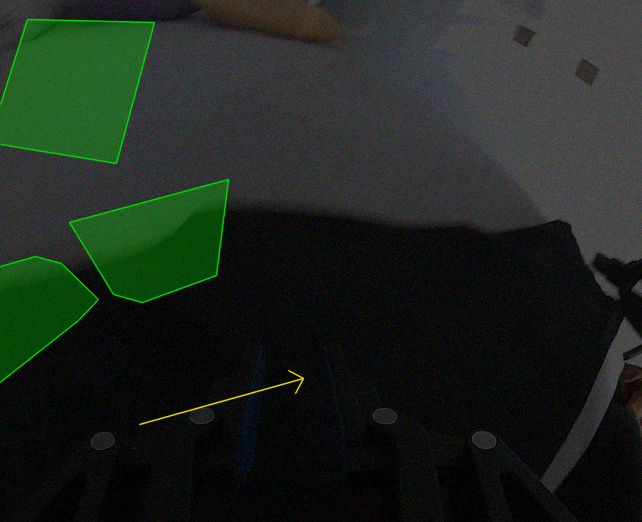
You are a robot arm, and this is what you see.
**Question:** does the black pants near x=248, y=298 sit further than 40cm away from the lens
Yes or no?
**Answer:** No.

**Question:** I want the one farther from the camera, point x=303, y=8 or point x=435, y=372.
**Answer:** Point x=303, y=8.

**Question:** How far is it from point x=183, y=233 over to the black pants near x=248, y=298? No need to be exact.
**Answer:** 7cm.

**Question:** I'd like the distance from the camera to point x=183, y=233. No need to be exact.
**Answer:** 22cm.

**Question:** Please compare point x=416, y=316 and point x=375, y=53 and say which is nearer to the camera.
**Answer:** Point x=416, y=316.

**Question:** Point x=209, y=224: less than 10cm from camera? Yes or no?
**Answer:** No.

